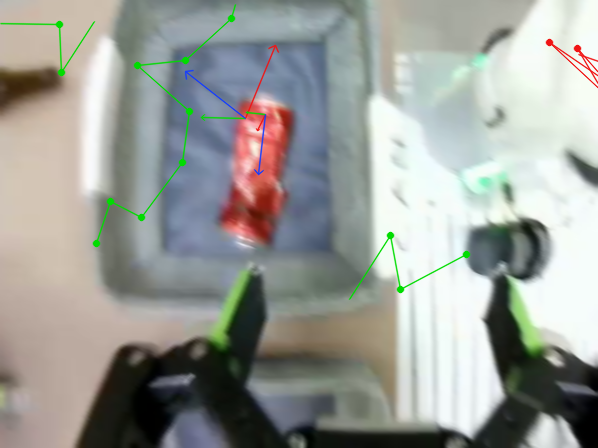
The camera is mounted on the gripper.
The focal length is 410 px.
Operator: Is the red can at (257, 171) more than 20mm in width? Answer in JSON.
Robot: {"answer": true}
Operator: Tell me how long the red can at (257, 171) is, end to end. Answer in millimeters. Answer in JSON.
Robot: {"answer_mm": 125}
